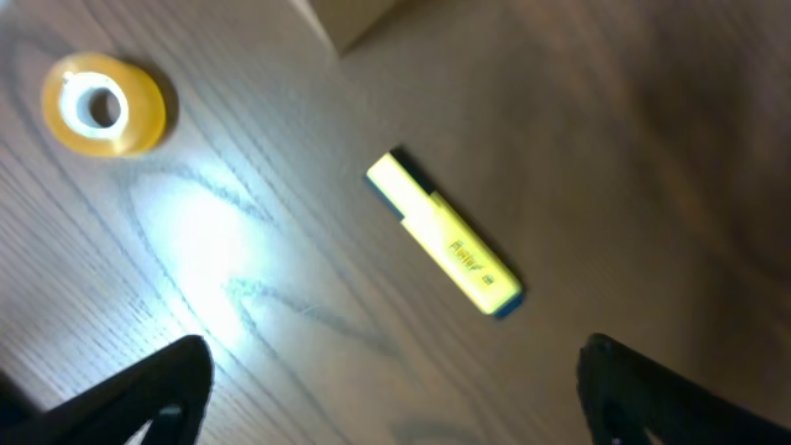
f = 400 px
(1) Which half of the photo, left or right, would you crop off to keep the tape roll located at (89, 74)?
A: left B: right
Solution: B
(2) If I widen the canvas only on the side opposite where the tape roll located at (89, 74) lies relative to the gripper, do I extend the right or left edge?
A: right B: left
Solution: A
